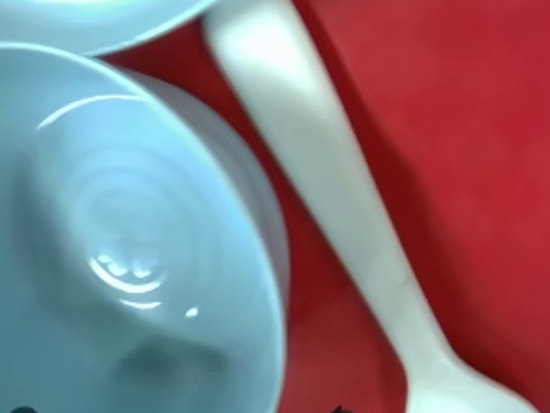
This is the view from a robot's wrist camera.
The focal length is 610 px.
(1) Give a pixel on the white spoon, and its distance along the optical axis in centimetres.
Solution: column 376, row 280, 15 cm
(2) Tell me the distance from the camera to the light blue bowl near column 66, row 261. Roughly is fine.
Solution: 19 cm
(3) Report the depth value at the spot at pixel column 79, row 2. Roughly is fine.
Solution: 15 cm
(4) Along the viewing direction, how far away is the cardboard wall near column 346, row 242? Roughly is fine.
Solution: I don't see any cardboard wall in this image.
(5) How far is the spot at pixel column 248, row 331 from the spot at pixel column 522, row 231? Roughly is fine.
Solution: 7 cm
